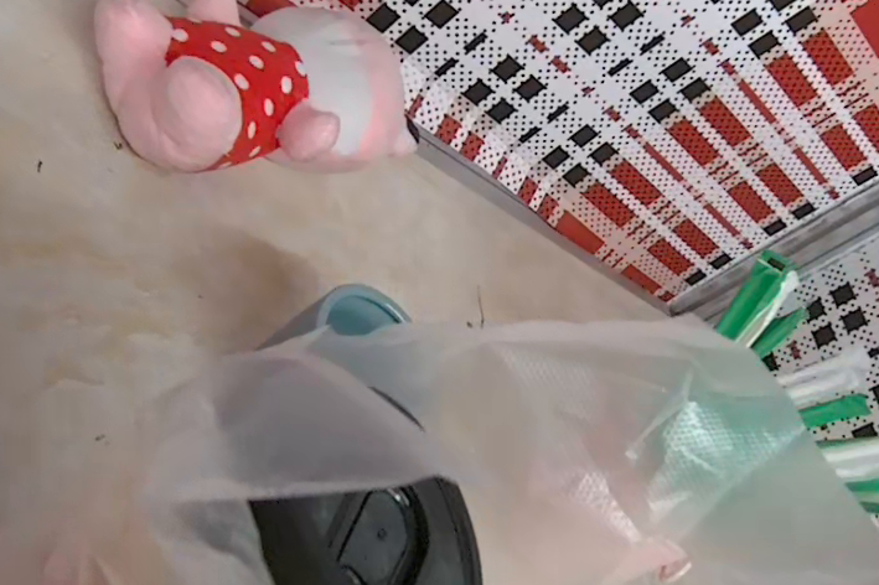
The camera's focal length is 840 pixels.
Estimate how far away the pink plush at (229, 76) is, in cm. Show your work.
Physical size ≈ 16.3 cm
Opposite edges: (103, 78), (401, 75)
Size in pixels = sqrt((401 - 103)^2 + (78 - 75)^2) = 298 px
Depth = focal length * physical size / size in pixels = 840 * 16.3 / 298 = 45.9 cm
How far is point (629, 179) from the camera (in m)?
0.826
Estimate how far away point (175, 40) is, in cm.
41.4
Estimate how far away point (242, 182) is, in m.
0.487
